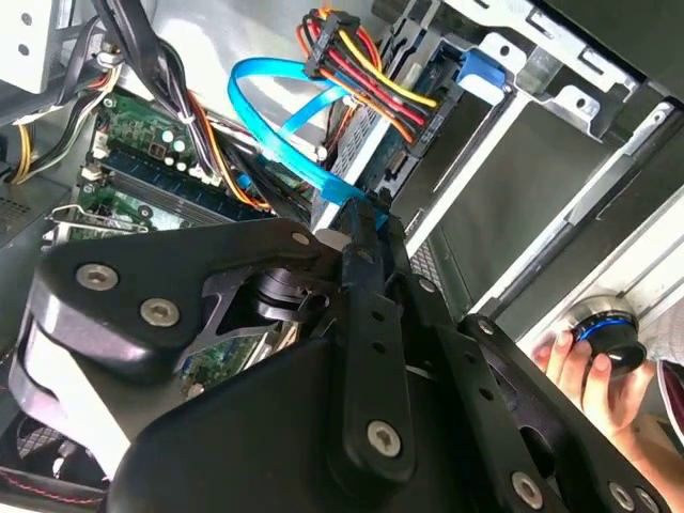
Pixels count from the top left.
[request] Depth-wise, how much farther is the surface at 610,76 than the surface at 468,465? (Unit: cm) Don't use digits.
[reply] seven centimetres
[request] Okay, the surface at 607,367 versus the red-orange-yellow power plug at pixel 358,60: which one's closer to the camera?
[reply] the red-orange-yellow power plug at pixel 358,60
[request] Seen from the camera, which is farther off, the surface at 516,167 or the surface at 198,72?
[reply] the surface at 198,72
[request] Judging from the image, how far is the red-orange-yellow power plug at pixel 358,60 from the surface at 610,76? (Unit: cm) Don't use digits.
[reply] nine centimetres
[request] More than 9 centimetres between the camera and the surface at 508,118? Reply YES or NO.
[reply] YES
[request] Estimate the distance from the camera to the surface at 429,193. (Unit: cm) Don't use digits.
[reply] eighteen centimetres
